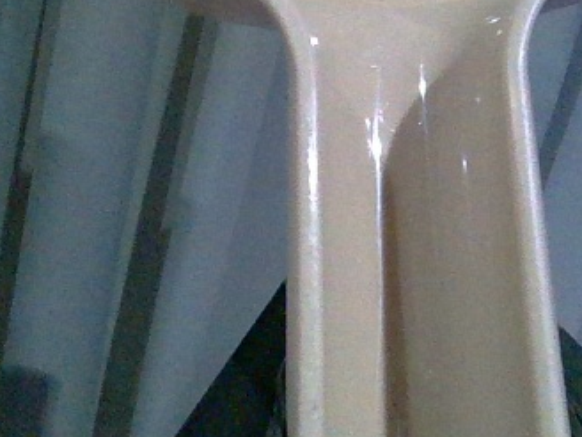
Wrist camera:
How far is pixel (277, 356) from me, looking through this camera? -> approx. 8.3 cm
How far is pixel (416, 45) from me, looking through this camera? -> approx. 9.7 cm
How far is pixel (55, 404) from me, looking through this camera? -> approx. 70.0 cm
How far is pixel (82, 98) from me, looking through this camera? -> approx. 59.9 cm
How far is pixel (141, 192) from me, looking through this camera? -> approx. 63.3 cm
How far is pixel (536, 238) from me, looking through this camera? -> approx. 7.4 cm
